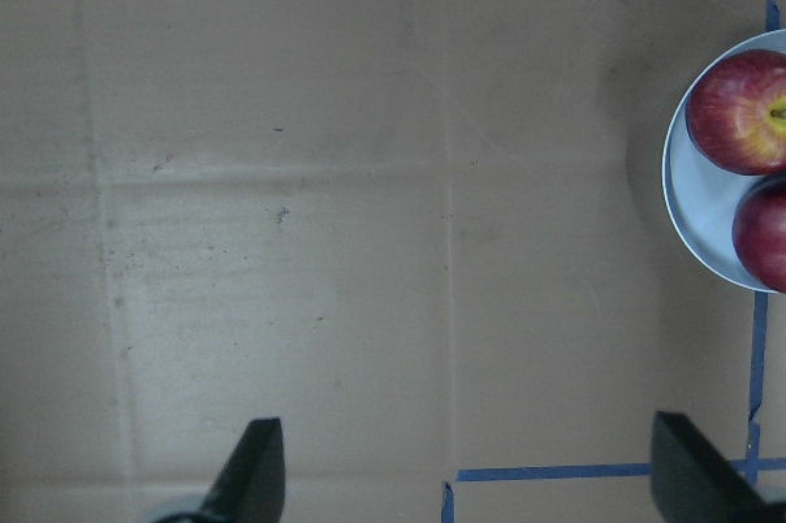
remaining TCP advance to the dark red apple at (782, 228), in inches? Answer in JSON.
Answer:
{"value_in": 9.0}
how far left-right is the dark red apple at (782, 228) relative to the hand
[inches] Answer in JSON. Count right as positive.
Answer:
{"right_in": 8.5}
